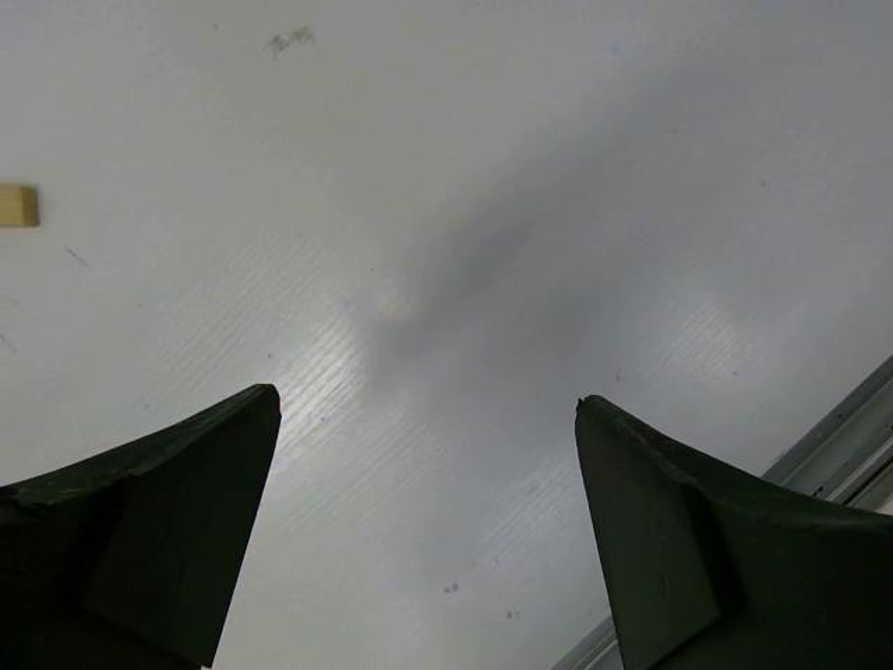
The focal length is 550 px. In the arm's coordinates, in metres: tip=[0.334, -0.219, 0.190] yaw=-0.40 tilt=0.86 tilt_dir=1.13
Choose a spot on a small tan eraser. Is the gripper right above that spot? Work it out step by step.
Small tan eraser: pixel (17, 198)
Spot straight below the gripper: (422, 360)
Error right in the image ≈ -0.224 m
Error up in the image ≈ 0.088 m
Image right, in the arm's axes = (cos(yaw), sin(yaw)) = (cos(-0.40), sin(-0.40)) = (0.921, -0.389)
Image up, in the arm's axes = (-sin(yaw), cos(yaw)) = (0.389, 0.921)
Move = error right × image right + error up × image up = -0.224 × (0.921, -0.389) + 0.088 × (0.389, 0.921) = (-0.172, 0.168) m
New position = tip + move = (0.334, -0.219) + (-0.172, 0.168) = (0.162, -0.051) m
Length of the move = √((-0.172)² + 0.168²) = 0.240 m
Lined up (within 0.02 m)? 0.240 ≥ 0.02, so no
